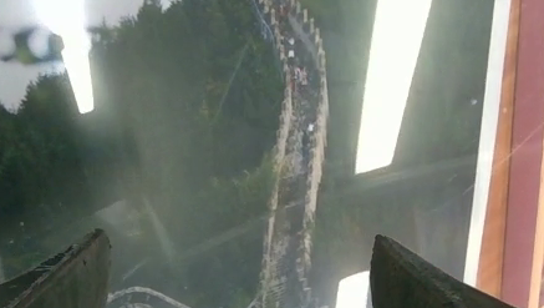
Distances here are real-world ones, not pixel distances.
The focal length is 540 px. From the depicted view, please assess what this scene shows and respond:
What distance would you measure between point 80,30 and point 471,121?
23.1 cm

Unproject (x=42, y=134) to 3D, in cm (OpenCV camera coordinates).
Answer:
(-6.9, -0.6, 15.9)

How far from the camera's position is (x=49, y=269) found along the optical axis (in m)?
0.107

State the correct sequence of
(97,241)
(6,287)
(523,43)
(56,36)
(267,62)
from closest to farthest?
(6,287)
(97,241)
(56,36)
(267,62)
(523,43)

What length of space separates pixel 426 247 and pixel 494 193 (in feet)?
0.247

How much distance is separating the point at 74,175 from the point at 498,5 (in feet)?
0.817

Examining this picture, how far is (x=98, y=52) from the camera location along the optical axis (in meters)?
0.166

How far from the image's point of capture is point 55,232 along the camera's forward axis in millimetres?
168

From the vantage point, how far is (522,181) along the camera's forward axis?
1.174 ft

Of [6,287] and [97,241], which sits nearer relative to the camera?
[6,287]

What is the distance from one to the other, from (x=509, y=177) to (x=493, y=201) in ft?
0.067

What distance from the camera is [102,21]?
0.165 metres

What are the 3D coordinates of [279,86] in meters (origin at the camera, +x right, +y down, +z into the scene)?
(0.002, -0.026, 0.216)

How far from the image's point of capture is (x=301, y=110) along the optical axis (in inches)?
8.92

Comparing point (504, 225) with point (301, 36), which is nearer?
point (301, 36)

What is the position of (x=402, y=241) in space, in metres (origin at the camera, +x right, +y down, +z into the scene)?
(0.071, 0.048, 0.296)

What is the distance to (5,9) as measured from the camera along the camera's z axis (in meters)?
0.147

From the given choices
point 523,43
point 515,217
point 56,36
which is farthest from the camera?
point 515,217

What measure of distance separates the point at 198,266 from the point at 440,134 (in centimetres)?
15.8

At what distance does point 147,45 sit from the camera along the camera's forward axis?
0.176 metres

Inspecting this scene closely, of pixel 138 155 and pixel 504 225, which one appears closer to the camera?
pixel 138 155

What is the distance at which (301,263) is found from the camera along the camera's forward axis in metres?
0.247

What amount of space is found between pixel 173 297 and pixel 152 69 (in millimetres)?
87
